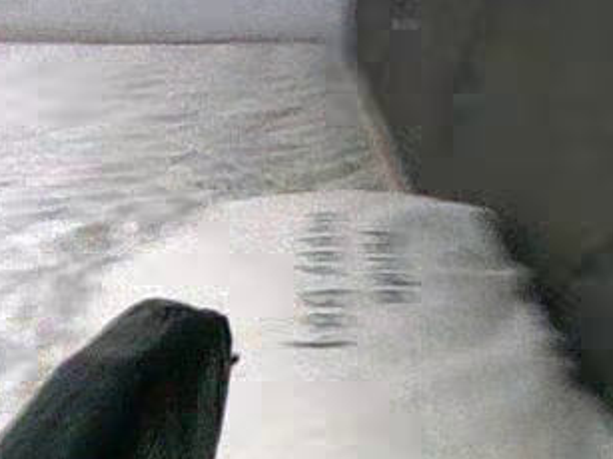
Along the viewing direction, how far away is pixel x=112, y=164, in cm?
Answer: It's 100 cm away.
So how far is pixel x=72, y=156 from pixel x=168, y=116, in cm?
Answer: It's about 15 cm.
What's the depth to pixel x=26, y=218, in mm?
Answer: Around 895 mm.
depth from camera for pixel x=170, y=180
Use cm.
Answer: Depth: 96 cm.
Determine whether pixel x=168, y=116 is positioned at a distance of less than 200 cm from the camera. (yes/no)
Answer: Yes.
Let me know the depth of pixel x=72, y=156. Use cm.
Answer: About 102 cm.
